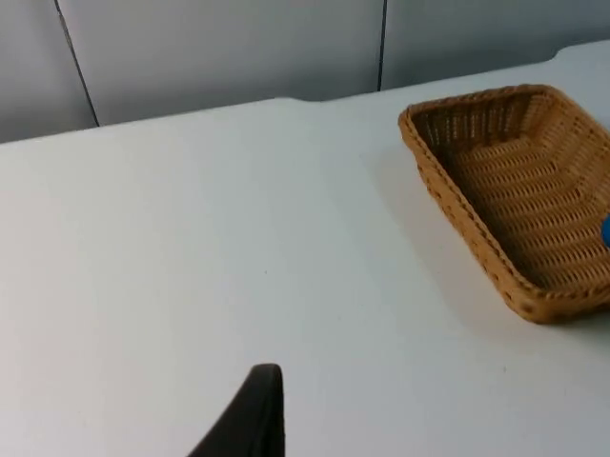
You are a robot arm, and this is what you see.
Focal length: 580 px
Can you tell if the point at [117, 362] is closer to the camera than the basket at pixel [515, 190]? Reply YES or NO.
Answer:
YES
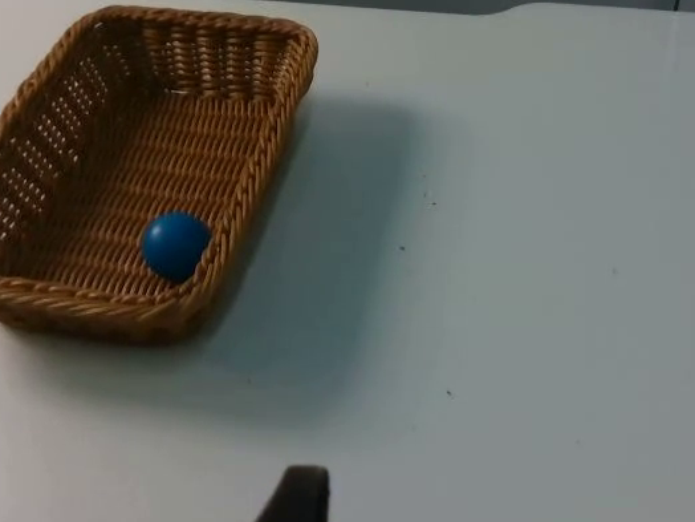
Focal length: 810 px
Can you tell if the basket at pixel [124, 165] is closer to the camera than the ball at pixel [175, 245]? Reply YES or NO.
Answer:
NO
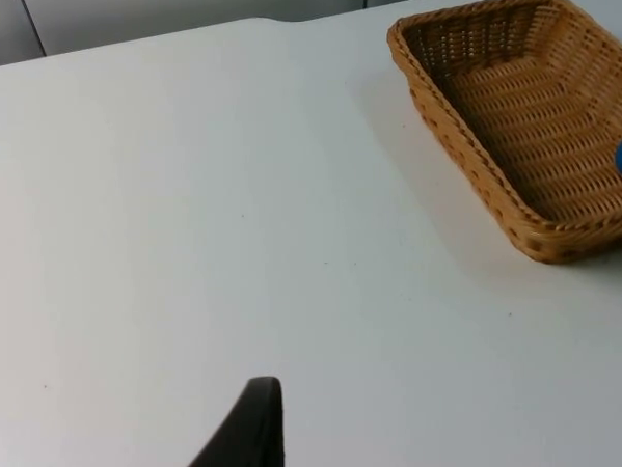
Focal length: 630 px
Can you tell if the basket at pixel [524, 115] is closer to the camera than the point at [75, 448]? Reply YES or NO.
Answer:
NO
